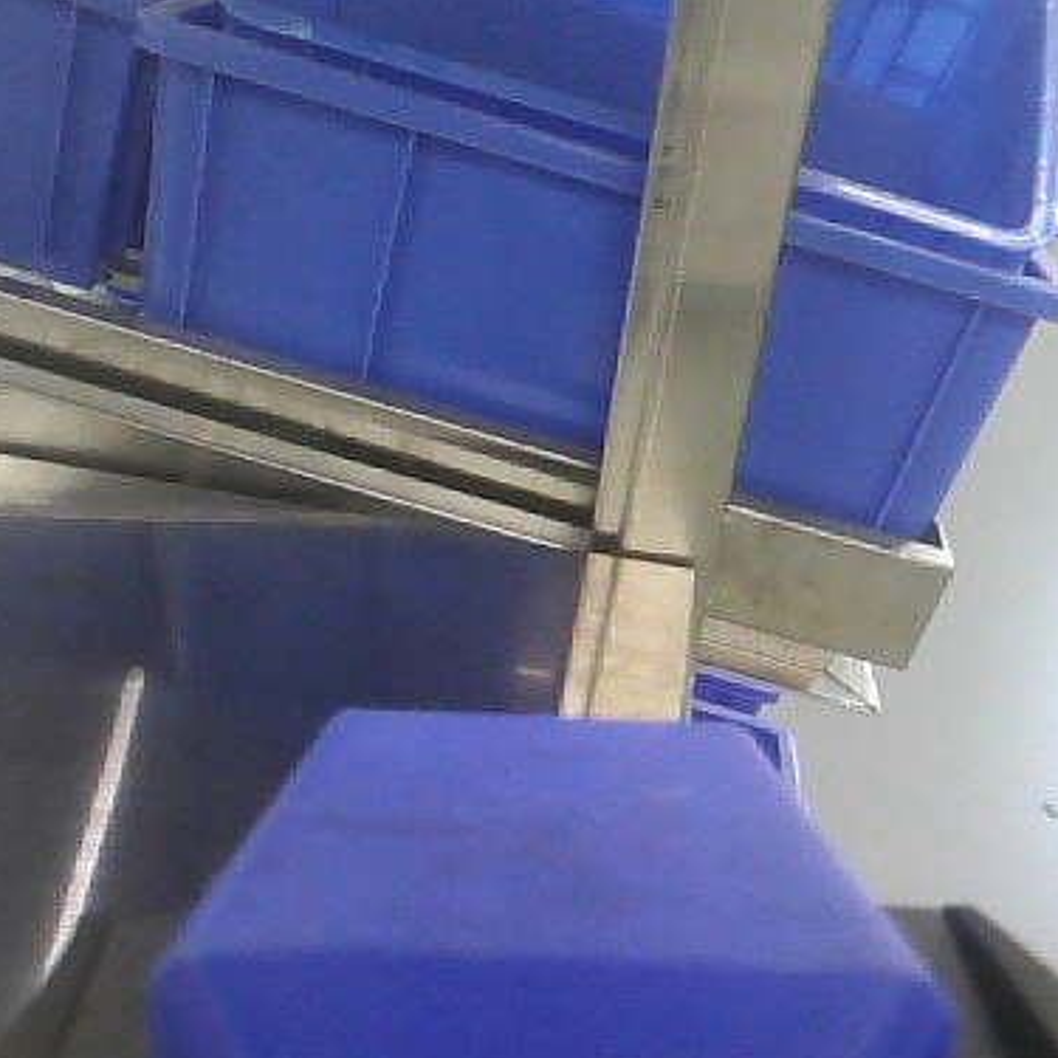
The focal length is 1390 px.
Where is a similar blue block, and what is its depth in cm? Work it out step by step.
Location: (537, 1002)
Endpoints: (153, 1031), (952, 1031)
Apparent size = 952 - 153 = 799 px
Actual size ≈ 4.2 cm
Distance = focal length · actual size / apparent size = 1390 · 4.2 / 799 = 7.3 cm
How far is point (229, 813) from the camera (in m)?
0.483
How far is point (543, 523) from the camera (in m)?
0.715
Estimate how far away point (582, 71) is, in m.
0.933
